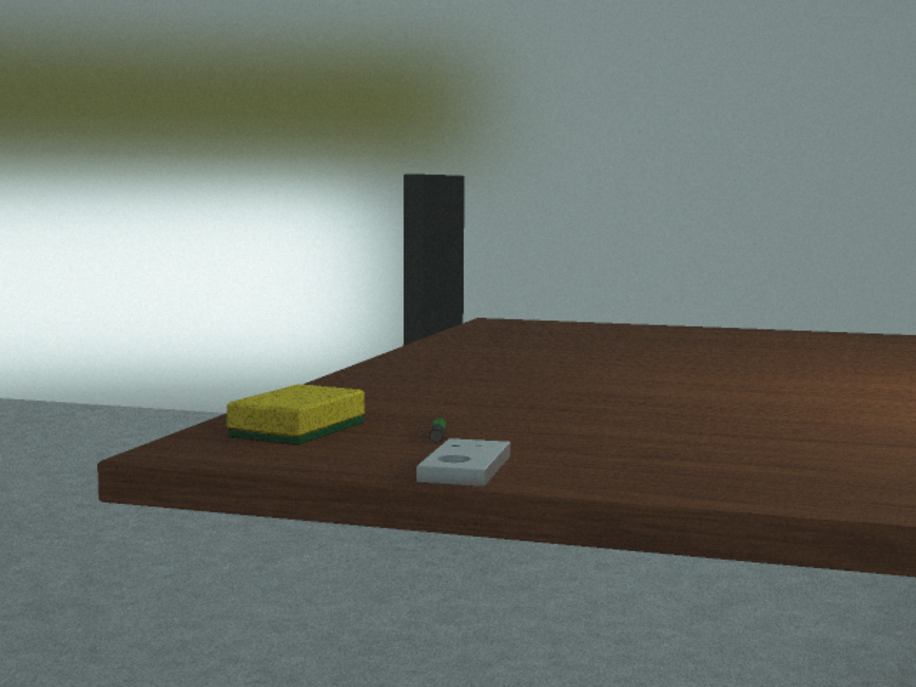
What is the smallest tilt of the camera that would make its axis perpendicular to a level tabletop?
83 deg
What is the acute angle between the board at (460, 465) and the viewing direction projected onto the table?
13 deg
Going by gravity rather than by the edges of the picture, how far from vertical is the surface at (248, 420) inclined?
0 deg
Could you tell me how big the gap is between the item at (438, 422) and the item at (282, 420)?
65 mm
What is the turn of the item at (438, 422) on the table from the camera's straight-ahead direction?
2 deg
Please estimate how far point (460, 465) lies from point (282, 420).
175 mm
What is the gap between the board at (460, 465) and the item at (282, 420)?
111 mm
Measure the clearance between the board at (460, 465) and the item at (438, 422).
35 mm
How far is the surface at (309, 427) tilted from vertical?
3 deg
